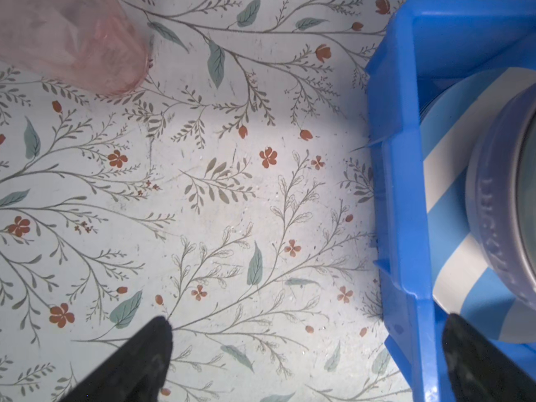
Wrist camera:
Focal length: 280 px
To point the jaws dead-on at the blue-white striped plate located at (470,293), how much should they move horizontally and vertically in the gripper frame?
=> 13.2 centimetres right, 8.8 centimetres down.
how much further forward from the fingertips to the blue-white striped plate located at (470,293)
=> ~9.2 centimetres.
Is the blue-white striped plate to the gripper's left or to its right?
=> Right.
